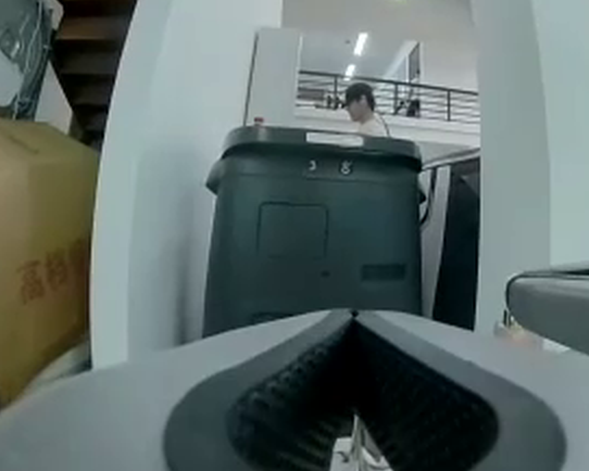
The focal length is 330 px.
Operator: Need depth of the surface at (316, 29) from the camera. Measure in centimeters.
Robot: 525.0
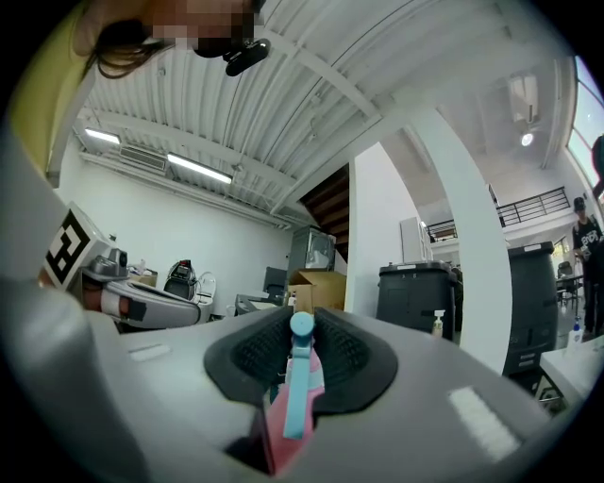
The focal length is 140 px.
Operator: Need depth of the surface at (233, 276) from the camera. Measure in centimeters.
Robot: 301.7
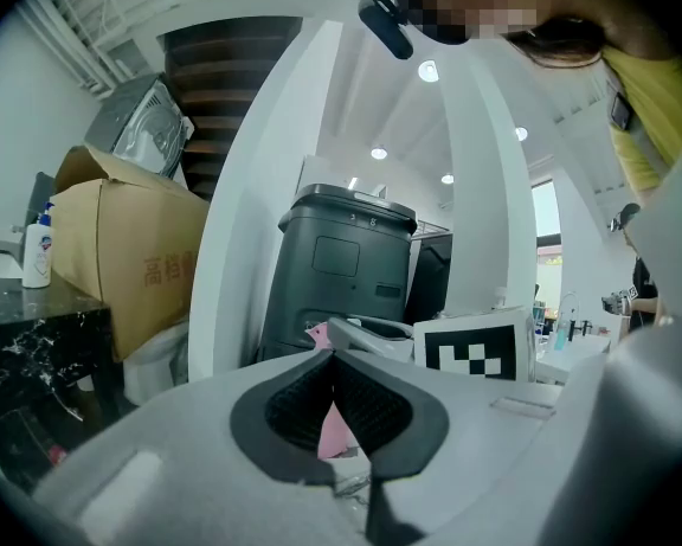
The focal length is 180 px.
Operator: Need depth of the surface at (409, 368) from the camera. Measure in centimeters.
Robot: 8.1
